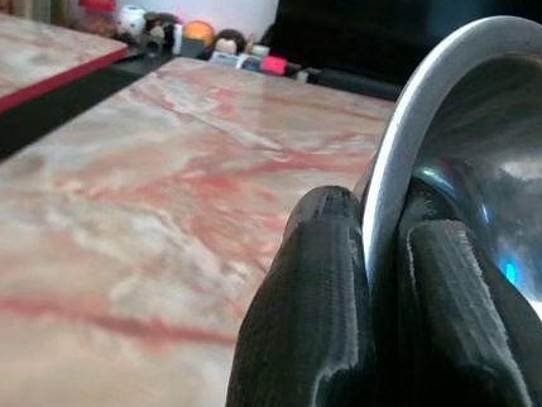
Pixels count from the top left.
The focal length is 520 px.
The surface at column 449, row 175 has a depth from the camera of 15.1 centimeters.
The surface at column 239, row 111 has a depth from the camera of 78.8 centimeters.
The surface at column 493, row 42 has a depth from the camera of 10.3 centimeters.
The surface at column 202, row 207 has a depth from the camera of 50.9 centimeters.
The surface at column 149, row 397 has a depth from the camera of 31.5 centimeters.
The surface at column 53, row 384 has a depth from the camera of 31.5 centimeters.
